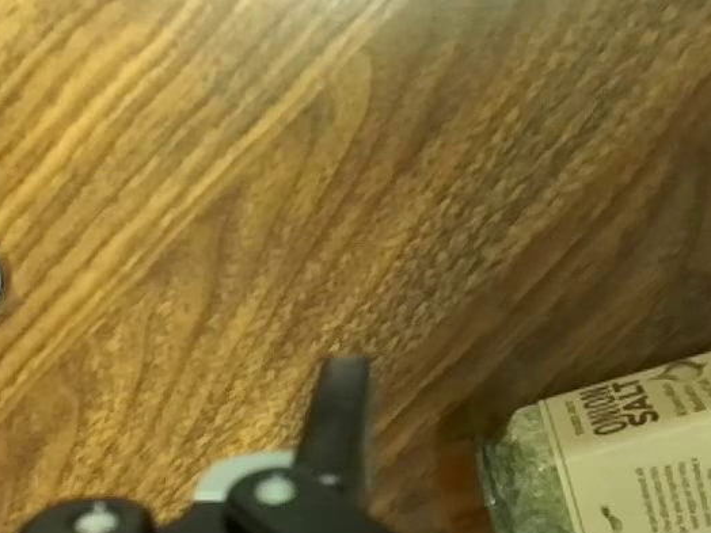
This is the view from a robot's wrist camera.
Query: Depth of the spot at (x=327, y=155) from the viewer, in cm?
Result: 29.3 cm.
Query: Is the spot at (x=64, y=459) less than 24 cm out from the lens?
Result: No.
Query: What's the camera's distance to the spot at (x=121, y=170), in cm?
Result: 29.7 cm.
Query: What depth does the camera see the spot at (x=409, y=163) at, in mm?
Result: 292 mm.
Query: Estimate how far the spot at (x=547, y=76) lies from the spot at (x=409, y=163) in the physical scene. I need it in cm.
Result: 4.7 cm.
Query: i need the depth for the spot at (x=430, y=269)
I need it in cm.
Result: 30.1 cm.
